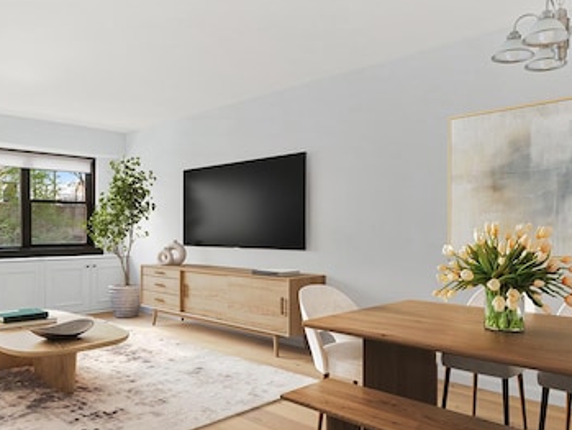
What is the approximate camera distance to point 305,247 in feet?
15.5

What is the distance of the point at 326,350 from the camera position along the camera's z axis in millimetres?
2666

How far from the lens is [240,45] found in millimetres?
3743

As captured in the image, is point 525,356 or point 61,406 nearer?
point 525,356

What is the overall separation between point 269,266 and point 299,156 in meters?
1.15

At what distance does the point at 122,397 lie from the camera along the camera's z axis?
3.22 m

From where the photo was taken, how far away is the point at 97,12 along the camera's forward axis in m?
3.09

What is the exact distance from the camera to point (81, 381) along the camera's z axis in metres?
3.53

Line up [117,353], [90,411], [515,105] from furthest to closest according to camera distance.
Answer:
[117,353]
[515,105]
[90,411]

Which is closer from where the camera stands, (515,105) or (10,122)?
(515,105)

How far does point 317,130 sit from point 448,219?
1.49 m

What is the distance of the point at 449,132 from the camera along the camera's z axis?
3.80 meters

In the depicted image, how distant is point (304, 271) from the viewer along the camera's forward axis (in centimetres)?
474

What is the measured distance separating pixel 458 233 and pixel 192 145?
3316mm

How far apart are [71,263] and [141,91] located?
260 cm

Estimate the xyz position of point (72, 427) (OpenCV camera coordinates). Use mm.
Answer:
(-1207, 1200, 2724)

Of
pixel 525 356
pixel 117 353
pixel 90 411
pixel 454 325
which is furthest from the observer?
pixel 117 353

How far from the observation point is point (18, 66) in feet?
13.2

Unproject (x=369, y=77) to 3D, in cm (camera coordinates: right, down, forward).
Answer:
(67, -112, 429)

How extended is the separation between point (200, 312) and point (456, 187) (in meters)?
2.76

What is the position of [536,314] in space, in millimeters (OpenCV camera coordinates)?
(1223, 493, 2591)

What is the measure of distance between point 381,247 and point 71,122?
168 inches

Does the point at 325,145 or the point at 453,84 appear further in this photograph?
the point at 325,145
